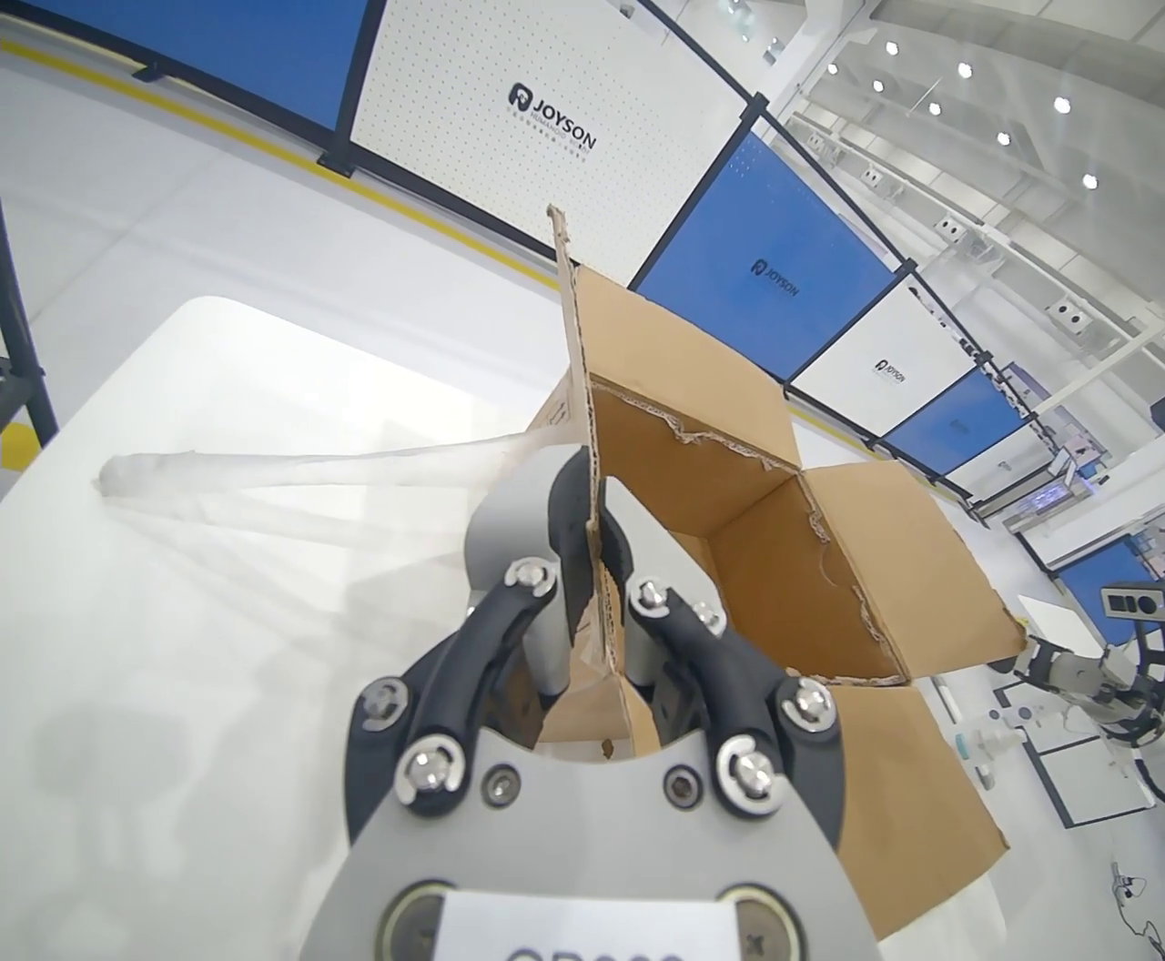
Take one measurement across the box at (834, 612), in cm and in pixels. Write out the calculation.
Physical size ≈ 54.0 cm
Endpoints: (610, 281), (999, 855)
Apparent size = √((999 - 610)² + (855 - 281)²) = 693 px
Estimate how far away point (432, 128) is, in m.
1.781
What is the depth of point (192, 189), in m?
1.312
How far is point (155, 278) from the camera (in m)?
1.065
